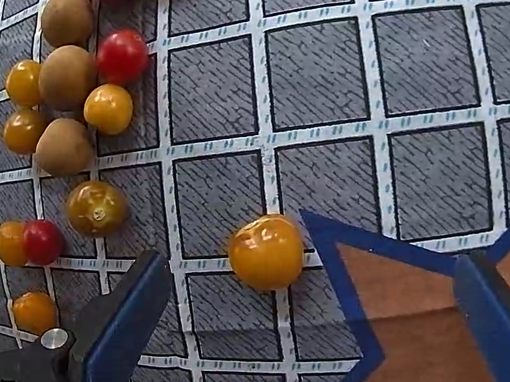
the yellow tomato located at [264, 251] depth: 12.0 cm
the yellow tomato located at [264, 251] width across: 2.5 cm
